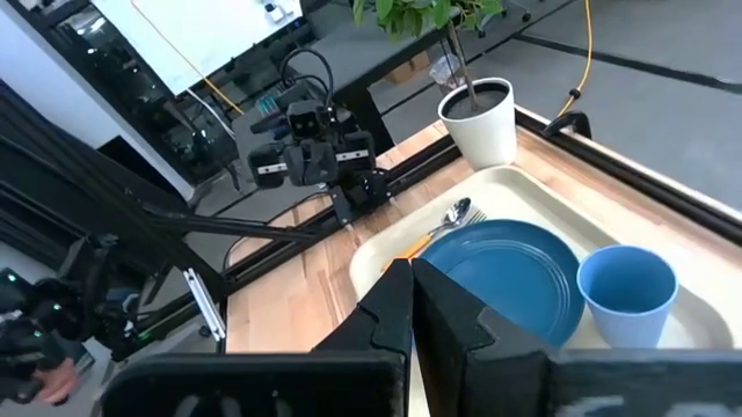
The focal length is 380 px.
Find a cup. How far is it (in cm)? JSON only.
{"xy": [627, 283], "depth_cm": 39.3}
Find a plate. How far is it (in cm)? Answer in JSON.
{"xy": [503, 256], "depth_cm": 55.2}
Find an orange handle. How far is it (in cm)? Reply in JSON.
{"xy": [415, 248], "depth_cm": 65.5}
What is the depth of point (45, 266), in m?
2.30
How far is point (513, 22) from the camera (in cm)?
329.8
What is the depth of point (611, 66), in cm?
222.0
